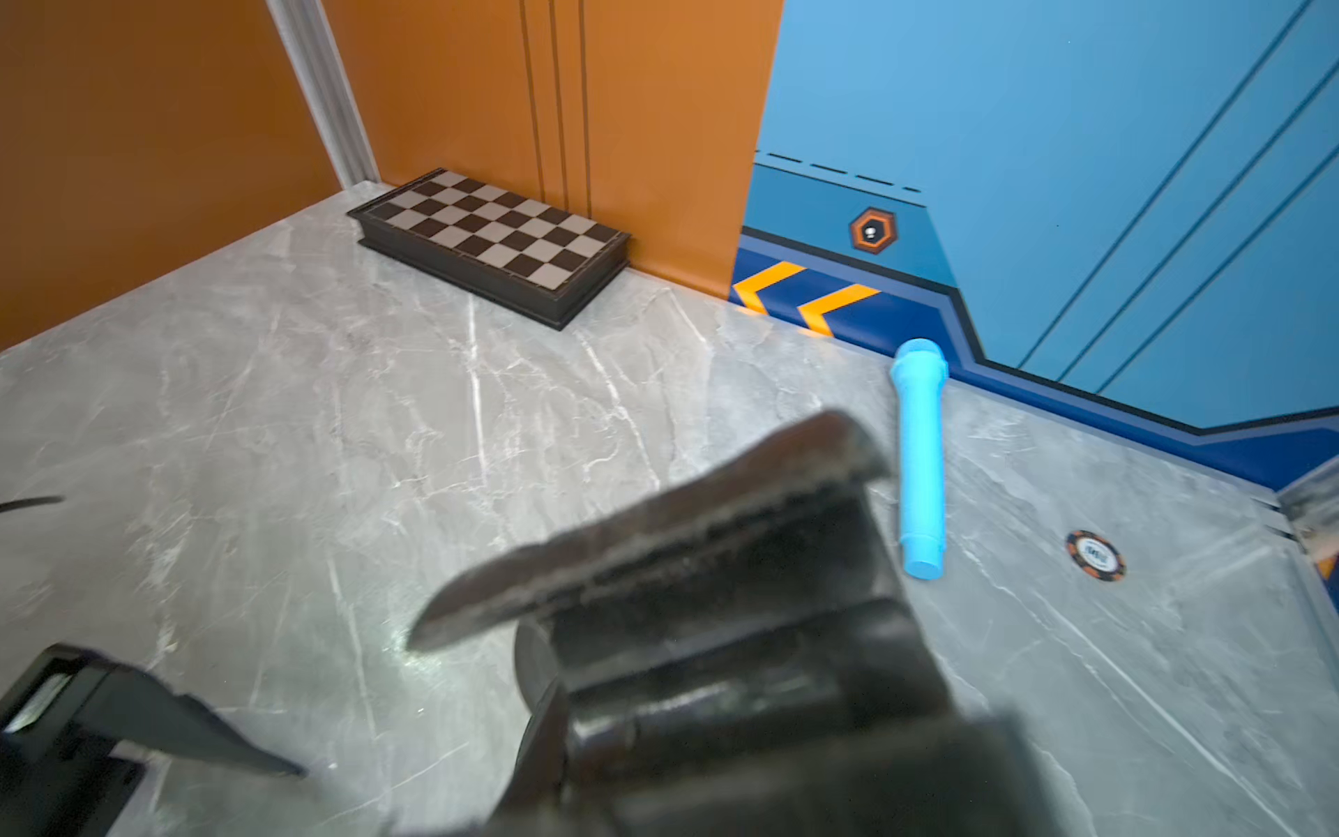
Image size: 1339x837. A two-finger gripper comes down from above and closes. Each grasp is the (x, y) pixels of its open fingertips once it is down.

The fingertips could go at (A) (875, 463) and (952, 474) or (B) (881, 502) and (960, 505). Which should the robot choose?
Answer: A

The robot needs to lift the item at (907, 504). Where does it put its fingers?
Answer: [[870, 438], [953, 467]]

